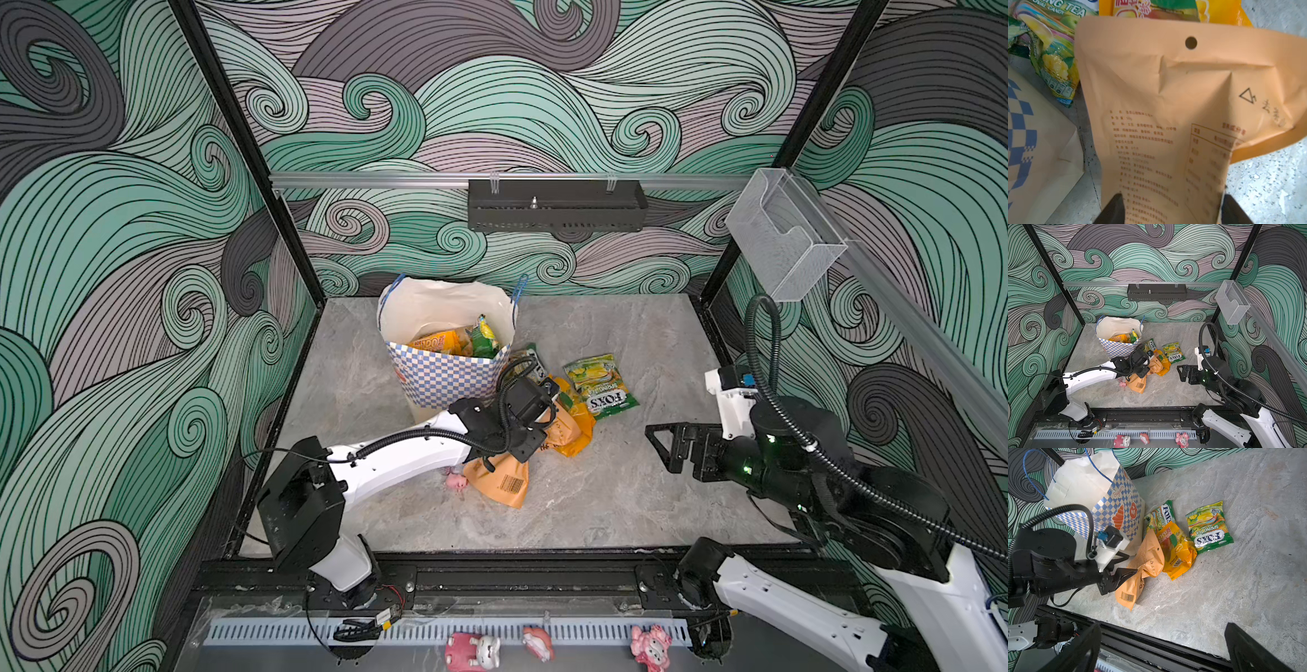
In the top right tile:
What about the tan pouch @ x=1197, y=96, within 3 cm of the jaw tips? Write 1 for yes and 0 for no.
0
